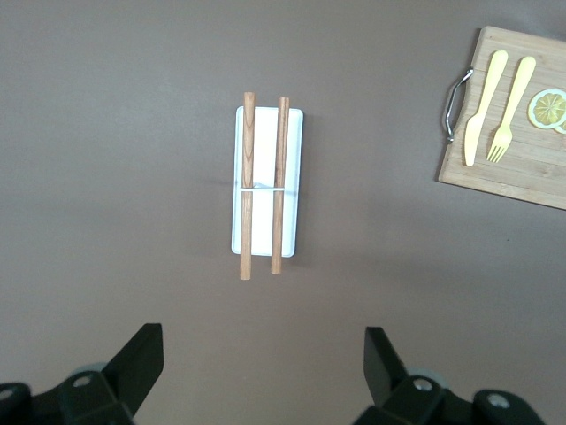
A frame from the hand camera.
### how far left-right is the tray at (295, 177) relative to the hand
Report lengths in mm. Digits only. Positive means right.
26

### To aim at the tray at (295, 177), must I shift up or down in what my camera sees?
up

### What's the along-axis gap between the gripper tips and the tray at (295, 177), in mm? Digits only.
400

